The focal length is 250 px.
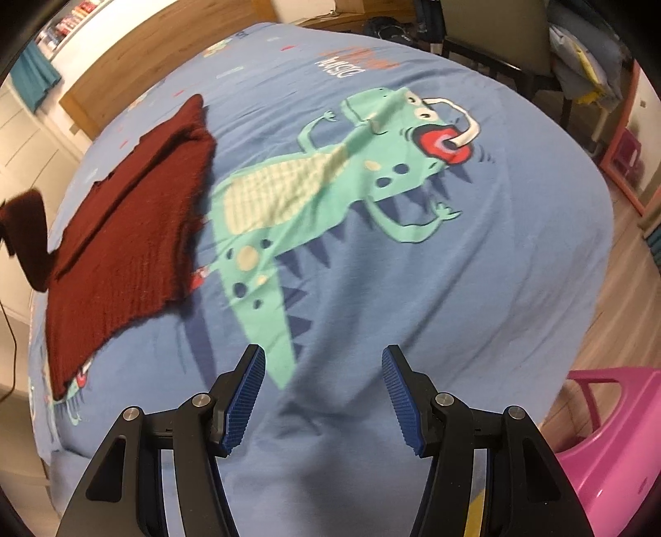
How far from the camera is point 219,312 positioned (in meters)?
0.188

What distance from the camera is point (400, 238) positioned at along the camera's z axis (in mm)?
175

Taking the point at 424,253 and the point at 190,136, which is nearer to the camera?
the point at 424,253

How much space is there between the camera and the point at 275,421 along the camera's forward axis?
15.2cm

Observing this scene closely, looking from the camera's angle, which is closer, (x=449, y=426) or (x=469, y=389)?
(x=449, y=426)

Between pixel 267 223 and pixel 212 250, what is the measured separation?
0.185ft

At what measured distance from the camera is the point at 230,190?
0.765 feet

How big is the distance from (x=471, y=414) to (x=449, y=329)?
0.304 feet

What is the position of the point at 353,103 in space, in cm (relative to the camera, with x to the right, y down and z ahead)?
(3.3, -21.0, 24.4)

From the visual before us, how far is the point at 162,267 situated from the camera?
0.193 m

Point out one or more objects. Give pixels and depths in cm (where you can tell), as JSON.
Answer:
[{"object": "blue bed cover", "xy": [413, 289], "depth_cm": 16.2}, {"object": "dark red knitted sweater", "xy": [124, 231], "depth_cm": 25.0}, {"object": "pink plastic stool", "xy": [610, 429]}, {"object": "chair", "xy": [496, 37]}]

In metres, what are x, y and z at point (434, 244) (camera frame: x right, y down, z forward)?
(0.077, -0.027, 0.168)

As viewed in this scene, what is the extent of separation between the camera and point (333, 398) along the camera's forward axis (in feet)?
0.491

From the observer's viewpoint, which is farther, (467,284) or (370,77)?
(370,77)

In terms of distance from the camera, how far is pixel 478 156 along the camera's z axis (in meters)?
0.182

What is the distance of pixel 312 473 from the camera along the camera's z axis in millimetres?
132

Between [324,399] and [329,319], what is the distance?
5.3 centimetres

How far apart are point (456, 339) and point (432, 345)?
17mm
